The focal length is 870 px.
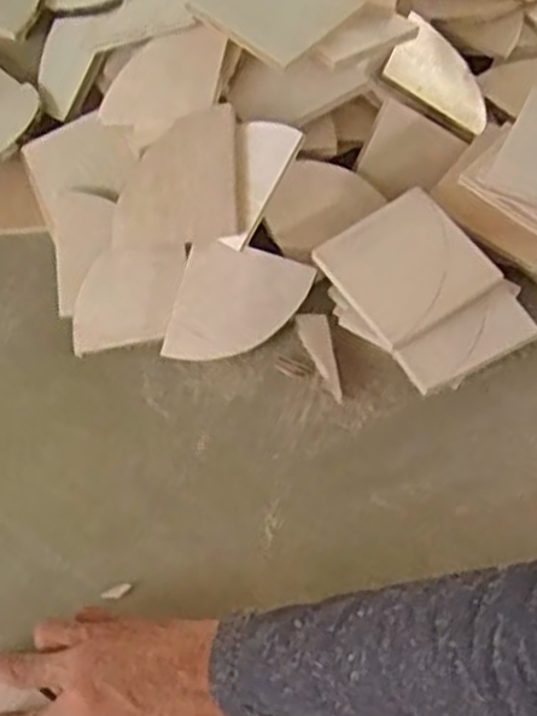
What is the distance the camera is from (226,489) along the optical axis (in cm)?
62.1

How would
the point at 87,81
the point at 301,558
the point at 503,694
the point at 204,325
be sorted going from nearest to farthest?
the point at 503,694 → the point at 301,558 → the point at 204,325 → the point at 87,81

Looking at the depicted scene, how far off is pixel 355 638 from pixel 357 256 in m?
0.30

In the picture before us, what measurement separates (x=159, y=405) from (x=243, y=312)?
95 millimetres

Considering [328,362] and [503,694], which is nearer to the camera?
[503,694]

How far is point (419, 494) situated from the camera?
622mm

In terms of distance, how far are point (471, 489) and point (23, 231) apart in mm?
411

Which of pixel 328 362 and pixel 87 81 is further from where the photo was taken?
pixel 87 81

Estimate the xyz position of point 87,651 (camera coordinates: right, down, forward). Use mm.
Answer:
(-108, 176, 506)

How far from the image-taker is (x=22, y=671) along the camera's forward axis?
1.687 feet

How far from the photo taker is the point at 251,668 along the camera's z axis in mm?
457

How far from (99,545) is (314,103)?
37.9 centimetres

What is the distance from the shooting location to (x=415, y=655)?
40.3cm

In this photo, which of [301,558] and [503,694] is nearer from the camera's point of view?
[503,694]

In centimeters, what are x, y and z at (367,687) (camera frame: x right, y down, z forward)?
(4.9, 16.3, 41.9)

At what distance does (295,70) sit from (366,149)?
0.276 feet

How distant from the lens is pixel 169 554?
592mm

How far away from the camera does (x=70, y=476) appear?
619 millimetres

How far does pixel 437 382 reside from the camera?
2.048ft

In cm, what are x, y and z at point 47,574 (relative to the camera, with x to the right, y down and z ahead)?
(-15.2, 14.9, 58.5)

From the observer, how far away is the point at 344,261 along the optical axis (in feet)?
2.11

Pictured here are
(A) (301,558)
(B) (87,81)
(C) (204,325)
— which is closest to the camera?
(A) (301,558)

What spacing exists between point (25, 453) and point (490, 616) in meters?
0.37
